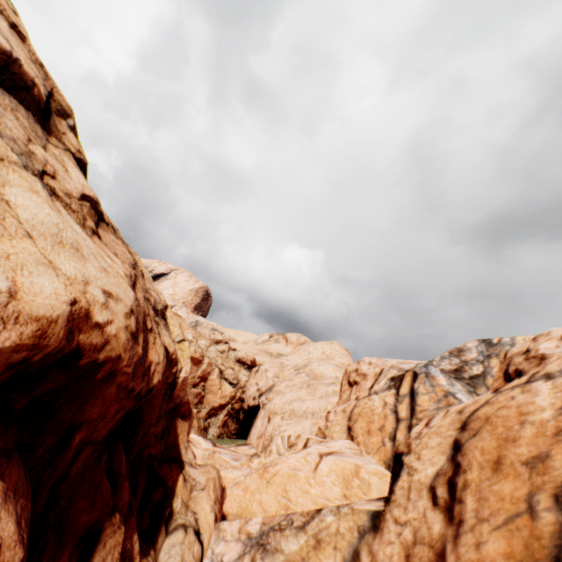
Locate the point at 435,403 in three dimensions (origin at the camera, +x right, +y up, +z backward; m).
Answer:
(8.31, -6.57, -15.07)

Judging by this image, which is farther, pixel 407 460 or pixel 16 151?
pixel 407 460

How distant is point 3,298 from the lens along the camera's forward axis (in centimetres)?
356

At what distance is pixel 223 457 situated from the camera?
21.1 metres

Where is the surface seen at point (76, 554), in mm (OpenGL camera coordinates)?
(-3823, -5122, -5262)

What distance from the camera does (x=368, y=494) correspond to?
13.8 m

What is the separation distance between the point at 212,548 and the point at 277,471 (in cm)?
645

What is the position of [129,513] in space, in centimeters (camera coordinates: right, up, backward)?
(-392, -602, -728)

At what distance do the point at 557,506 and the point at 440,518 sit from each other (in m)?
3.39

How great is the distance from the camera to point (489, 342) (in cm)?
1767

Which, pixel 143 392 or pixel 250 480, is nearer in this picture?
pixel 143 392

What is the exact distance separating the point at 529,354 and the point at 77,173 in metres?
17.8

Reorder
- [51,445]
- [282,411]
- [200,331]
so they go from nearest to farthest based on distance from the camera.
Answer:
[51,445] < [282,411] < [200,331]

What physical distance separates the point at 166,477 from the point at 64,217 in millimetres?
10206

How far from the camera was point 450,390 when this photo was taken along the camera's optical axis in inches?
600

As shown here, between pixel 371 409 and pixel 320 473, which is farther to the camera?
pixel 371 409

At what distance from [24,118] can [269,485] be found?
18.1 meters

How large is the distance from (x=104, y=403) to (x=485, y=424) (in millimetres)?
9617

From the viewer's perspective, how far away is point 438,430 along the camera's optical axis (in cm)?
938

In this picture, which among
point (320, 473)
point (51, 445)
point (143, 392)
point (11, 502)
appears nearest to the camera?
point (11, 502)

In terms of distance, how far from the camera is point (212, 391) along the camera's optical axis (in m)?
32.2

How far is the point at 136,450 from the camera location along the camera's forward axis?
403 inches

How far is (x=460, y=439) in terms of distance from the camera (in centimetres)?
817
